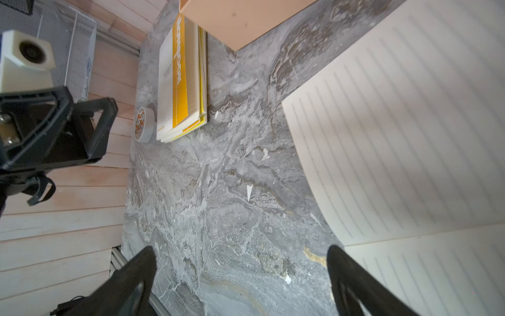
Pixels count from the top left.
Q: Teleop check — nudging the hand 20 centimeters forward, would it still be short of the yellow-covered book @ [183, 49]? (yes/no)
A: yes
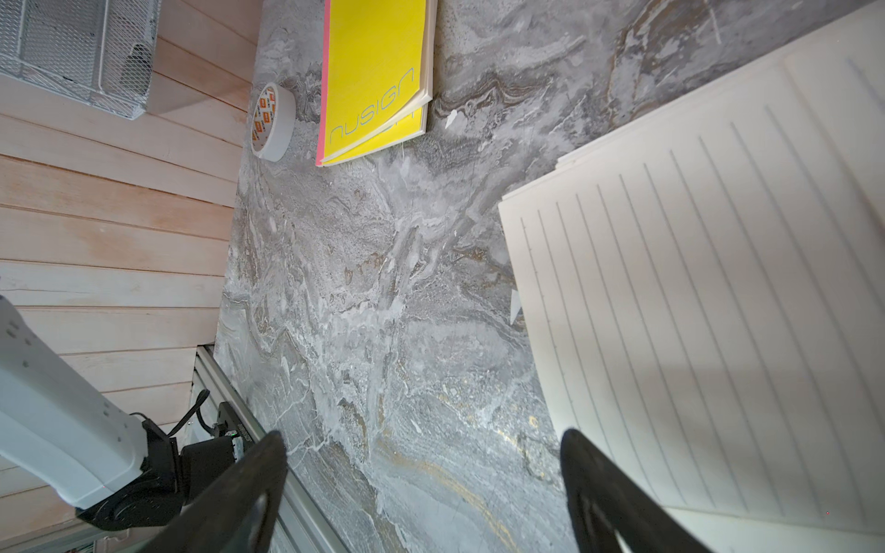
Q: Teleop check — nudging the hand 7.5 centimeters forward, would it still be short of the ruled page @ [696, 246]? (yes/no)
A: no
